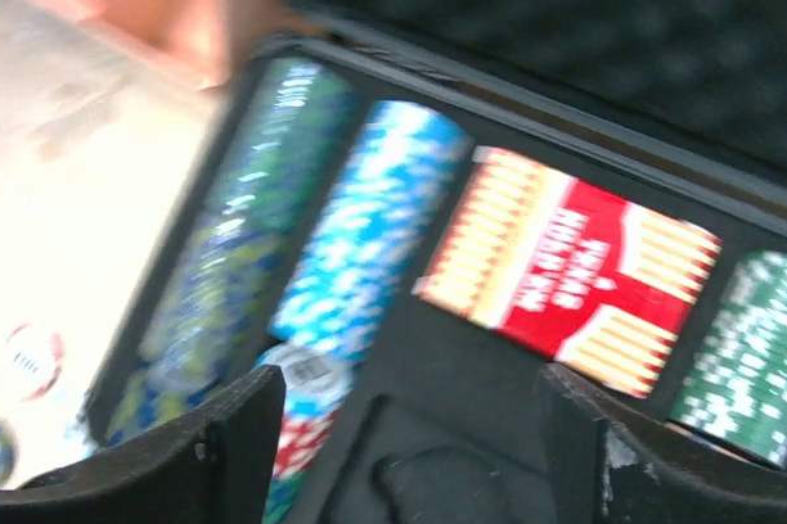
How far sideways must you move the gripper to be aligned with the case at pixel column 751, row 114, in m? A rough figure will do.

right by 0.13 meters

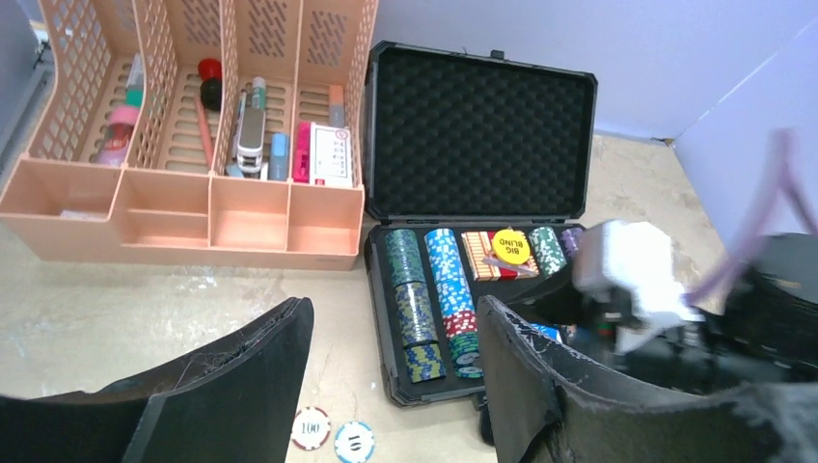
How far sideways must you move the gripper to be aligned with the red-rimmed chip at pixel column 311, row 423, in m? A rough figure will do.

left by 0.10 meters

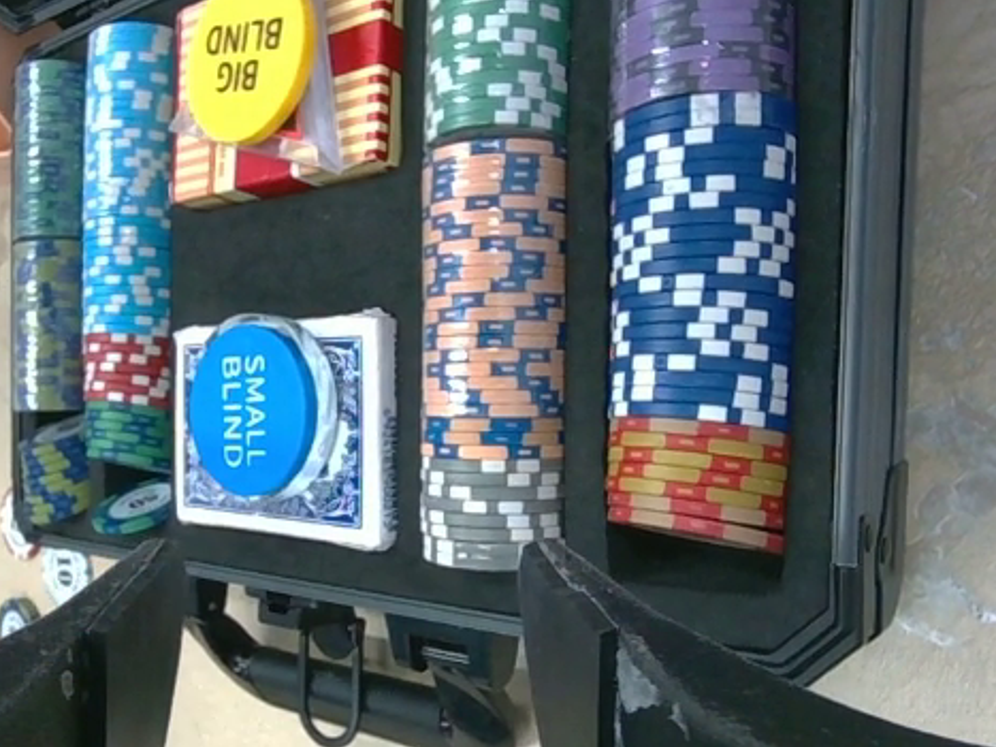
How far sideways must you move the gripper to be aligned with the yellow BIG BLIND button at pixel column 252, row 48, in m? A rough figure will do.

left by 0.03 meters

